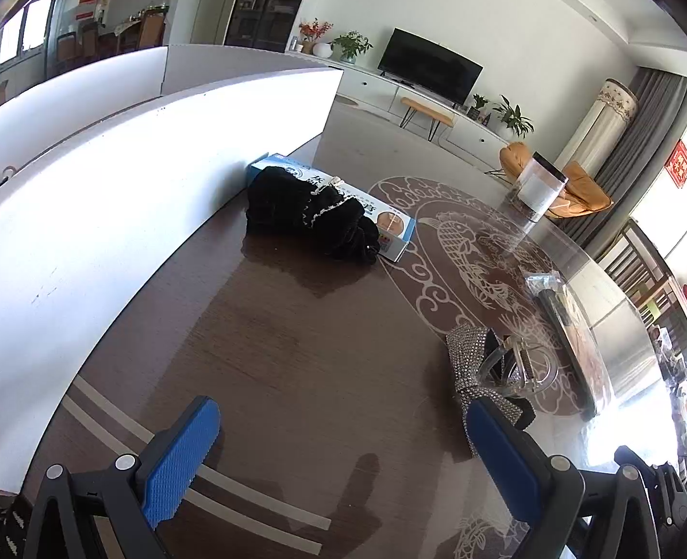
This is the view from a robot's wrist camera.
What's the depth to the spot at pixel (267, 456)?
0.125m
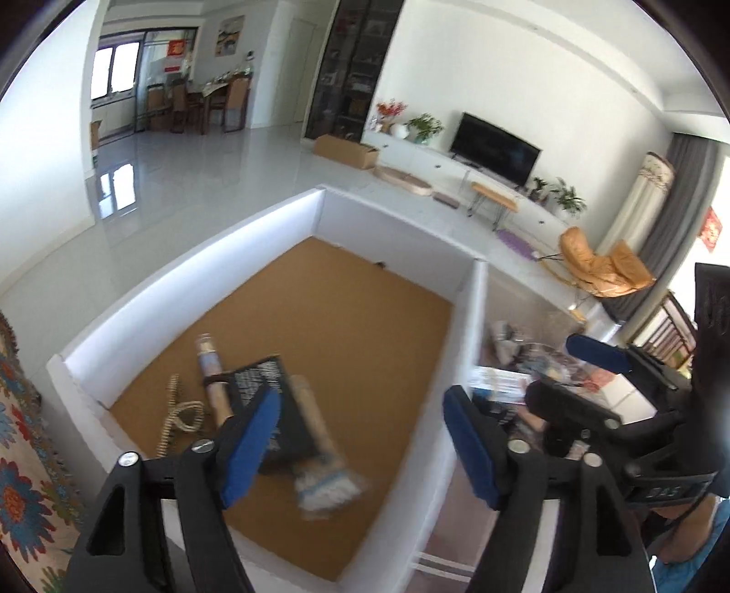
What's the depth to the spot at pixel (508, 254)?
2.107m
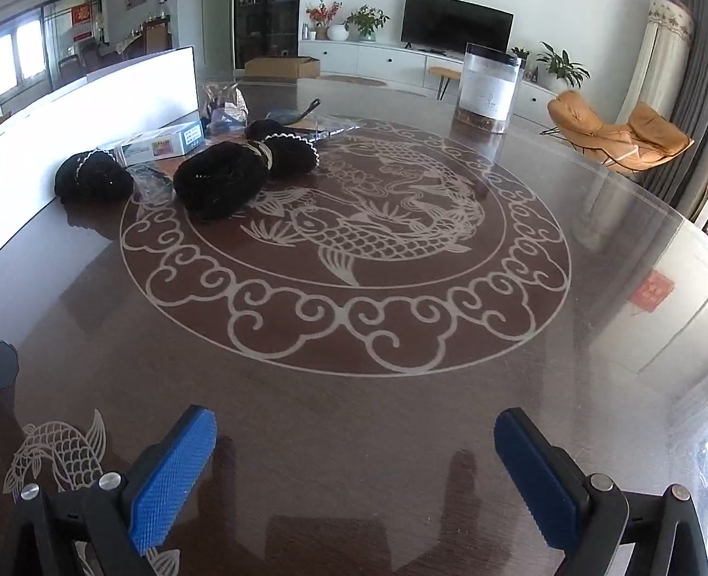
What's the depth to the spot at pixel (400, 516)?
0.100m
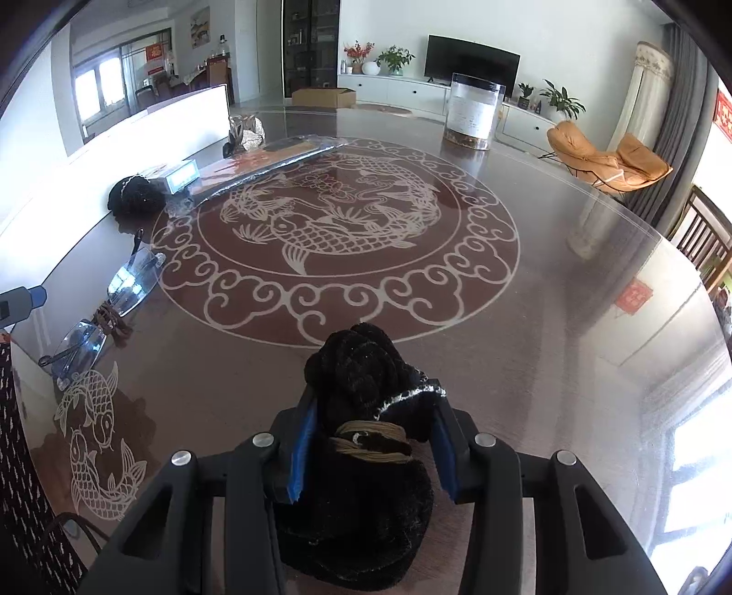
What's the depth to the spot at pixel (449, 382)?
0.139m
